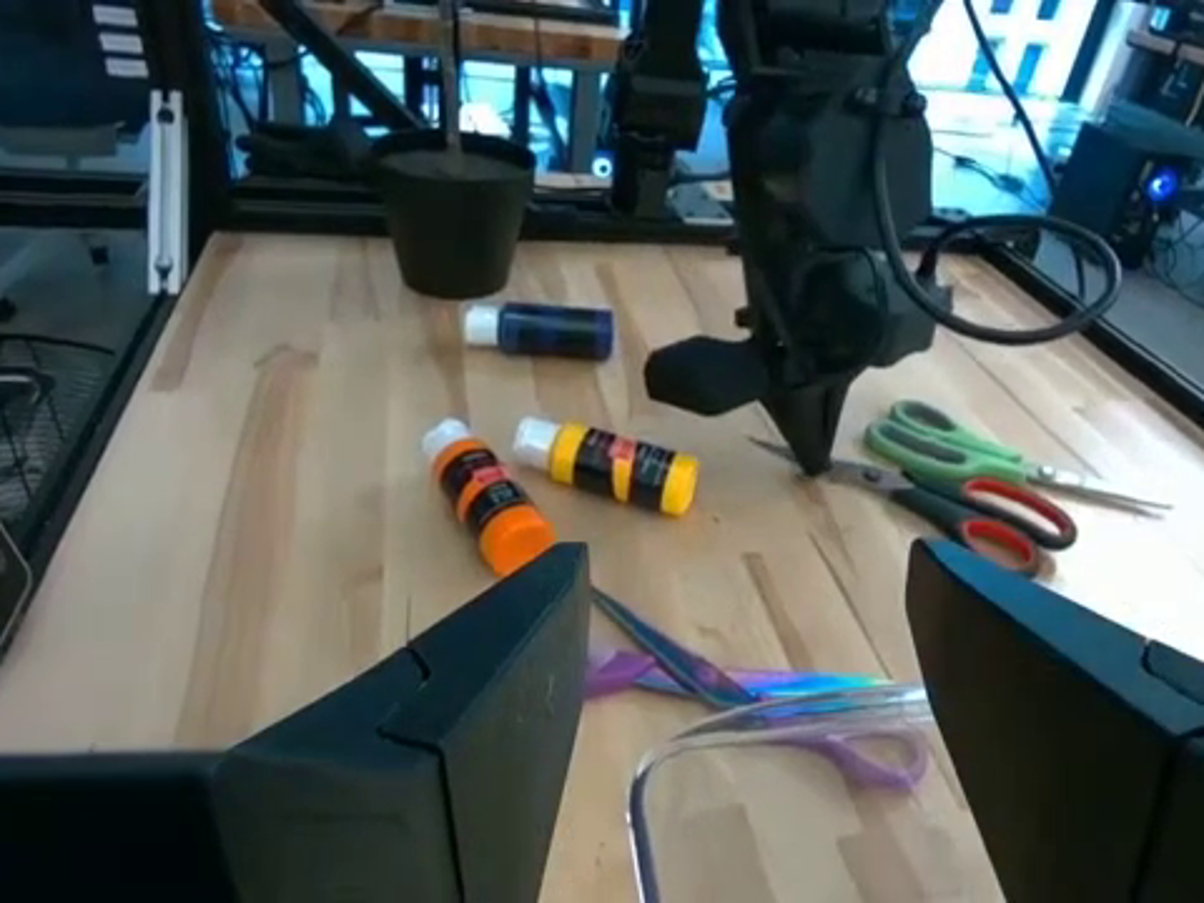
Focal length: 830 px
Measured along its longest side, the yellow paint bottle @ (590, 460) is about 10 cm.
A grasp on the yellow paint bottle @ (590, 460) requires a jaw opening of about 3 cm.
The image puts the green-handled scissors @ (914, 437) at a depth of 53 cm.
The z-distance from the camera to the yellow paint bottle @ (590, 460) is 44 cm.
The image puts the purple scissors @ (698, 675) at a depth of 36 cm.
